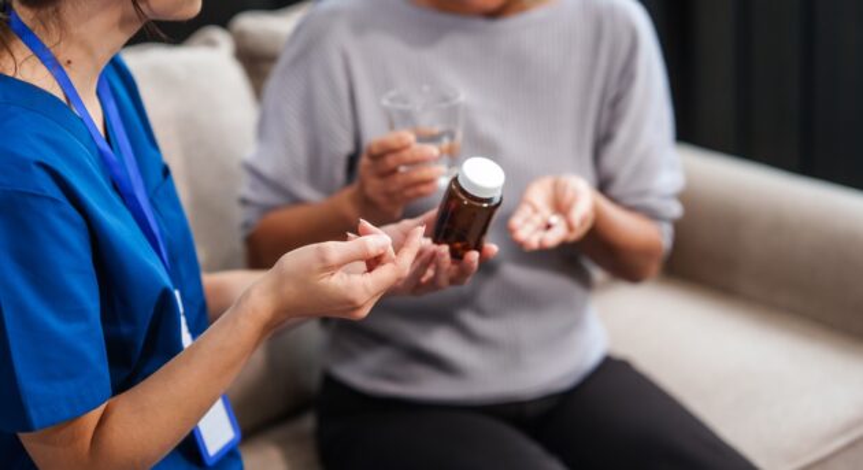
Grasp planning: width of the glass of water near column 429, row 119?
7 cm
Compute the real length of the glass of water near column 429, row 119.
10 cm
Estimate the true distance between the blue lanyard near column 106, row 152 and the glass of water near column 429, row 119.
44 cm
